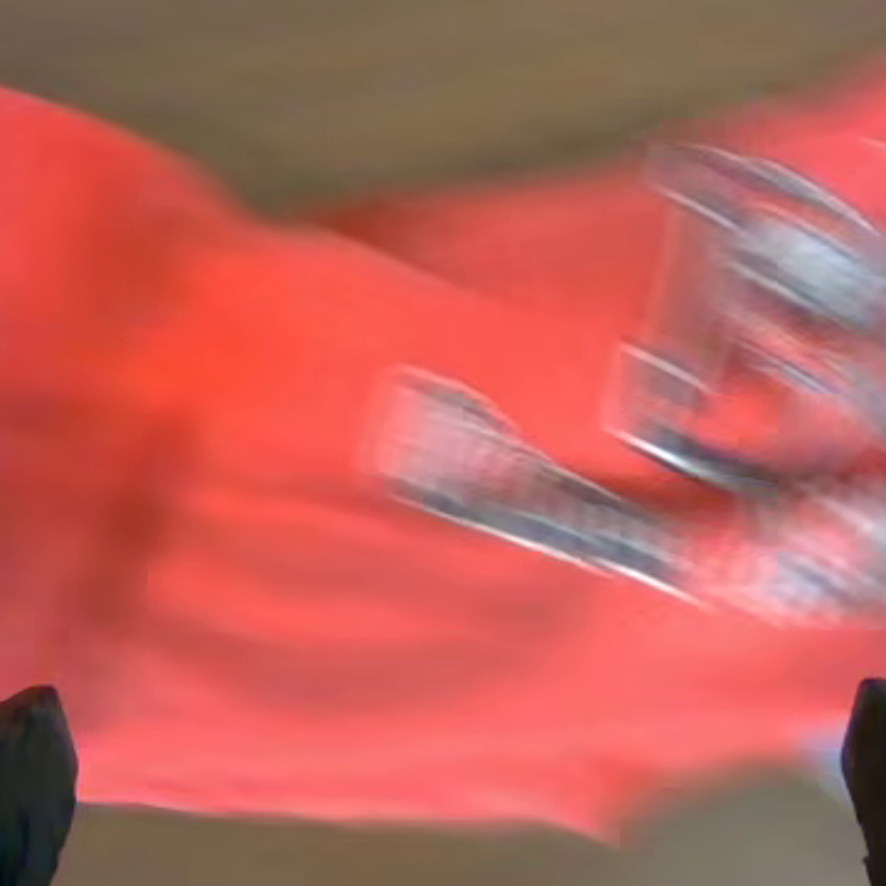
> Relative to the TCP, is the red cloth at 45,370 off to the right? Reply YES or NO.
NO
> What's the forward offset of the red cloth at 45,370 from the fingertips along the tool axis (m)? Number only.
0.163
